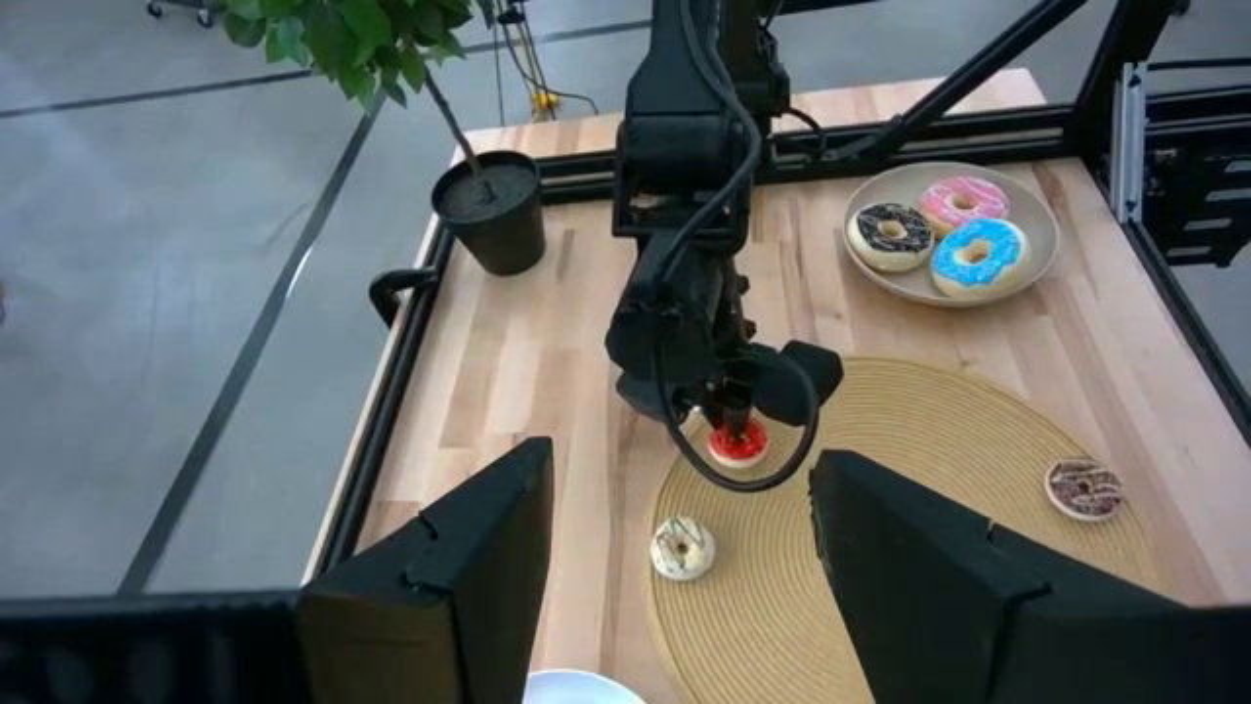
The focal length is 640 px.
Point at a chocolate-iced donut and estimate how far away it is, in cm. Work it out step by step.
Location: (888, 227)
Edge pixels: (849, 237), (933, 237)
Apparent span = 933 - 849 = 84 px
Actual span ≈ 8.0 cm
Depth = focal length · actual span / apparent span = 640 · 8.0 / 84 = 61.0 cm
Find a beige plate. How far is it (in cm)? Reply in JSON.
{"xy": [896, 186], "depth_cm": 67.4}
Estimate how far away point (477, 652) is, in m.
0.07
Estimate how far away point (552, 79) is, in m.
2.71
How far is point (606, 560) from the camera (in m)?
0.51
